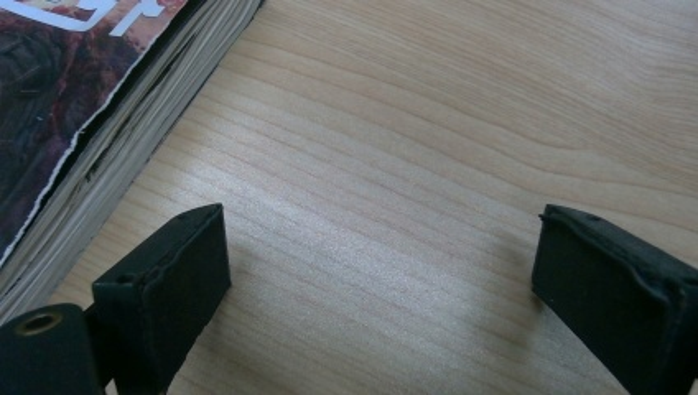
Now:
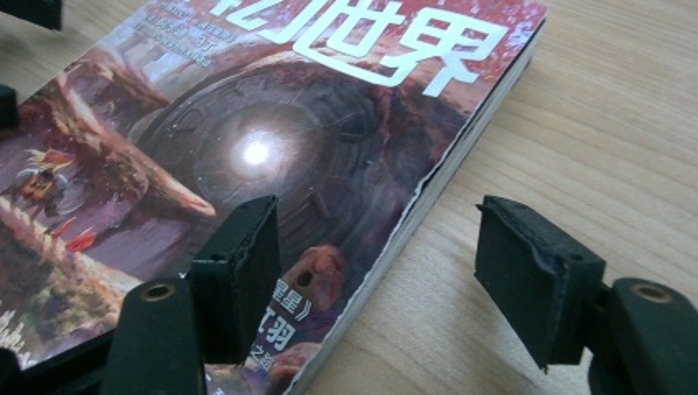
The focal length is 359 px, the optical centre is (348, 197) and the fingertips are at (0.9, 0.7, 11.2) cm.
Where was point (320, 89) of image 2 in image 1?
[6, 42]
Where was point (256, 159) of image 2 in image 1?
out of view
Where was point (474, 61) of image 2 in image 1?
out of view
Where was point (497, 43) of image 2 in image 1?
out of view
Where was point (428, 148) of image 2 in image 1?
[99, 94]
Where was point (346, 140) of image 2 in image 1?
[23, 98]
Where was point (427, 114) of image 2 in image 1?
[106, 56]
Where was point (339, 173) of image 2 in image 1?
[7, 136]
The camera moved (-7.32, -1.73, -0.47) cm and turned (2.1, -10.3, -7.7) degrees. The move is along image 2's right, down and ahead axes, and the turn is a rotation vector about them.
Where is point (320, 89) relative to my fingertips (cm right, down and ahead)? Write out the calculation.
Same point in image 1: (6, 42)
Lens distortion: small
Without the rotation = (6, 42) rotated by (-2.1, 10.3, 7.7) degrees = (134, 42)
Parallax in x = 134 - 320 = -186 px
Pixels from centre = 134 - 348 = -214 px
Depth = (focal length × move right - pixels from centre × move ahead) / parallax = (359 × (-7.32) - (-214) × (-0.47)) / (-186) = (-2627.88 - 100.58) / (-186) = -2728.46 / (-186) = 14.7 cm
Right of the camera = (x - centre x) × depth / focal length = (320 - 348) × 14.7 / 359 = -1.1 cm
Down from the camera = (y - centre y) × depth / focal length = (89 - 197) × 14.7 / 359 = -4.4 cm
Offset = (right, down, depth) - fingertips = (-1.1, -4.4, 14.7) - (0.9, 0.7, 11.2) = (-2.0, -5.1, 3.5) cm
Would closing now pinch that exact spot? no
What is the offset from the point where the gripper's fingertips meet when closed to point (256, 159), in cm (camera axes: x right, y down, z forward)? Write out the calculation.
Same point in image 1: out of view, so can't triangulate
Depth ≈ 13.6 cm
Right of the camera = (x - centre x) × depth / focal length = (256 - 348) × 13.6 / 359 = -3.5 cm
Down from the camera = (y - centre y) × depth / focal length = (159 - 197) × 13.6 / 359 = -1.4 cm
Offset = (right, down, depth) - fingertips = (-3.5, -1.4, 13.6) - (0.9, 0.7, 11.2) = (-4.4, -2.1, 2.4) cm
Would closing now pinch that exact spot? no
